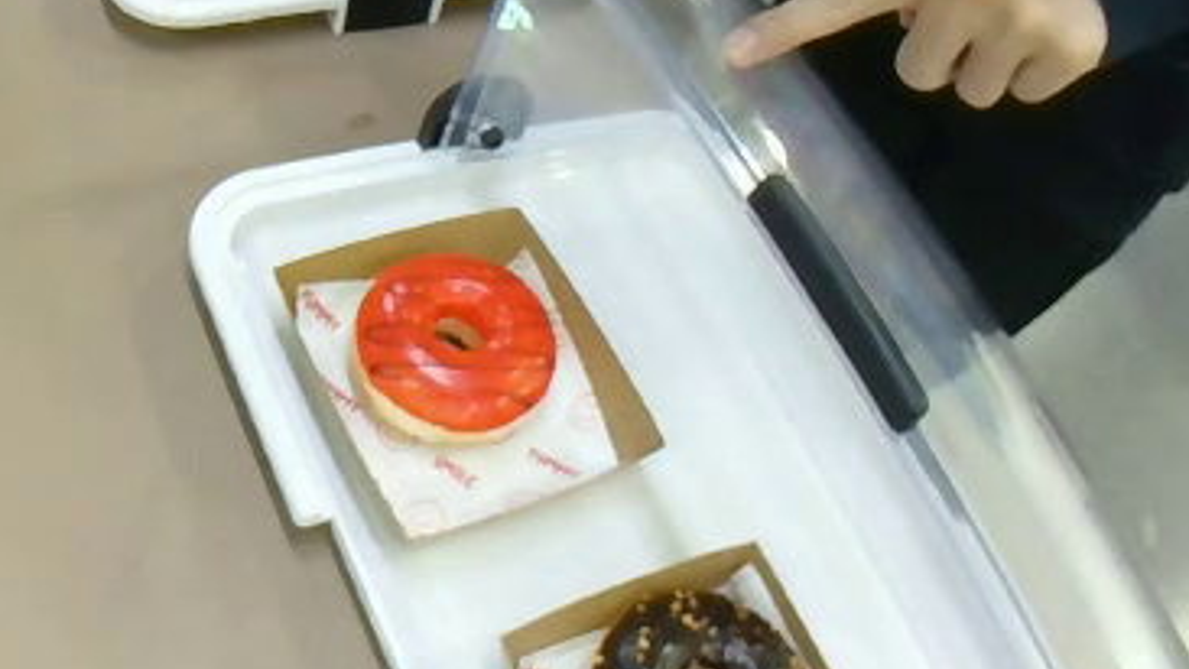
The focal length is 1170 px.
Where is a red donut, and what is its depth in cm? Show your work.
Location: (453, 332)
Endpoints: (355, 347), (553, 347)
Size in pixels = 553 - 355 = 198 px
Physical size ≈ 8.7 cm
Distance = focal length * physical size / size in pixels = 1170 * 8.7 / 198 = 51.4 cm
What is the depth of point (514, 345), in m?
0.508
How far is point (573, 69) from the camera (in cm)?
55.5
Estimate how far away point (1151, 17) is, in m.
0.375
